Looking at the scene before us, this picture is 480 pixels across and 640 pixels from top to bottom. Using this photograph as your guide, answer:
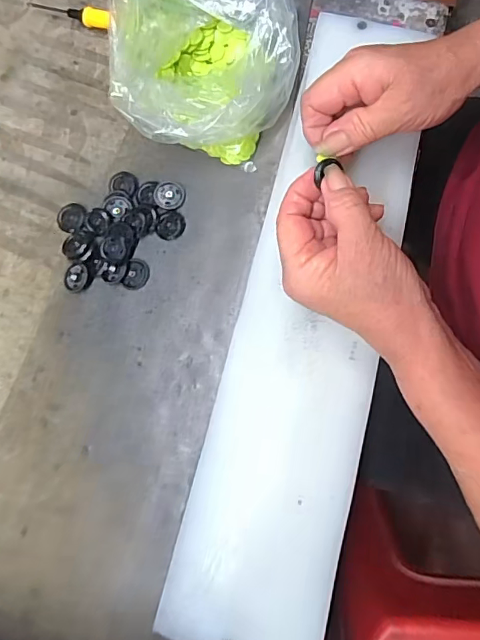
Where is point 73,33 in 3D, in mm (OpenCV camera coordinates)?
(-132, -231, 361)

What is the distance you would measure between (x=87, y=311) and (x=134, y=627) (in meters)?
0.179

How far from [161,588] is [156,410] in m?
0.093

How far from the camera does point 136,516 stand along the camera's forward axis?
0.354 metres

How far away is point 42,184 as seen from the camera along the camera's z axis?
366 millimetres

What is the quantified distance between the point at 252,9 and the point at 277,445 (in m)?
0.290

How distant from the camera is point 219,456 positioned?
342mm

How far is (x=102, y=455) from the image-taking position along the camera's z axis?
35.9cm

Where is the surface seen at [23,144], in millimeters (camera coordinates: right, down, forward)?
(-157, -138, 368)

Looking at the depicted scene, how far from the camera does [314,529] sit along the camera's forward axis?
326mm

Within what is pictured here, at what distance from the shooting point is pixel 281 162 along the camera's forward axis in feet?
1.089

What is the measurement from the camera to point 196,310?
347 millimetres

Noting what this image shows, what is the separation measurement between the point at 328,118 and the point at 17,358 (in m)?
0.256

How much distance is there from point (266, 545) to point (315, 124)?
24.4 centimetres

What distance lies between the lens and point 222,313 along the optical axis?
0.343 metres

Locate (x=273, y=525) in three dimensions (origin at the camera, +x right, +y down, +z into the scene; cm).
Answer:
(2.6, 10.6, 33.2)

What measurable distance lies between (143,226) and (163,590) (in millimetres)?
211

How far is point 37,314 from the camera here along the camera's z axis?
36.7cm
